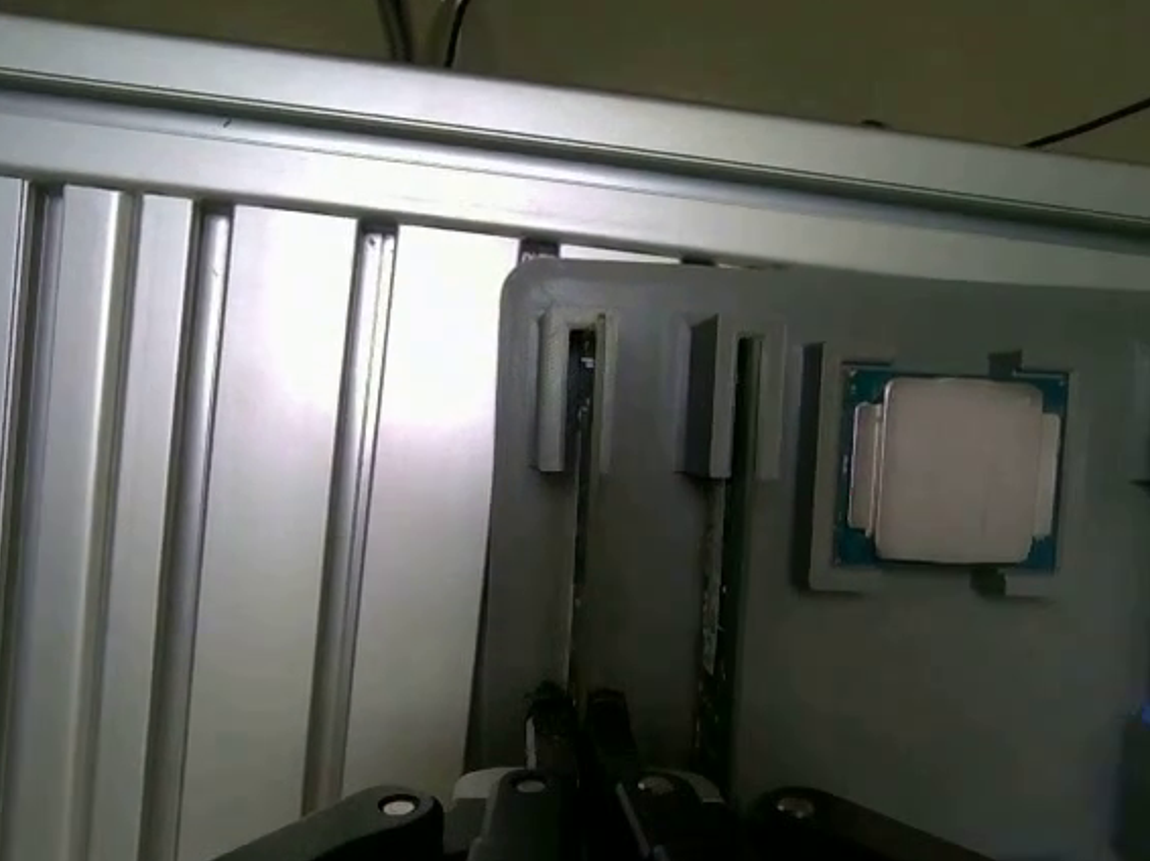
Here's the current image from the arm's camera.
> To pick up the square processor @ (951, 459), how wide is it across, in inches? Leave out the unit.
2.0
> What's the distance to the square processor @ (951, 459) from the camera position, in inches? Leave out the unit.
7.0
